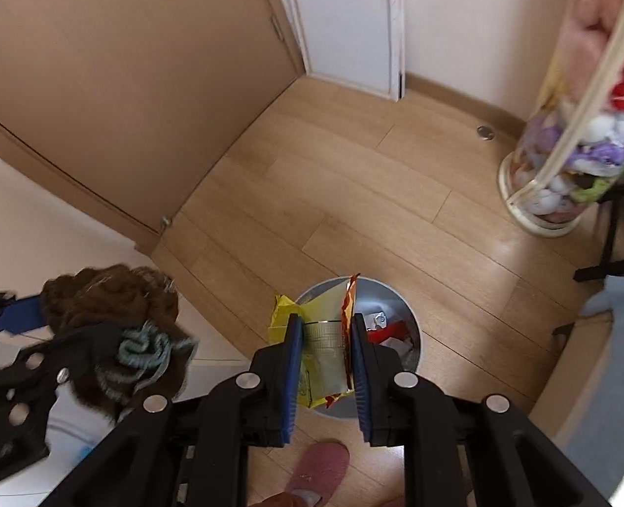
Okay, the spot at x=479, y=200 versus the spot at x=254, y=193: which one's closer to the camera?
The spot at x=479, y=200, by the look of it.
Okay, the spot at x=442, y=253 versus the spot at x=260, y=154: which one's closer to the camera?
The spot at x=442, y=253, by the look of it.
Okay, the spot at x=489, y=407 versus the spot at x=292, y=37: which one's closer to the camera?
The spot at x=489, y=407, by the look of it.
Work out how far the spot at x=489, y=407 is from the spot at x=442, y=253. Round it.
About 0.69 m apart.
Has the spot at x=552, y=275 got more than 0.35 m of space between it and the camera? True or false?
true
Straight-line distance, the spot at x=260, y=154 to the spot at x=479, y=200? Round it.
About 0.68 m, straight-line.
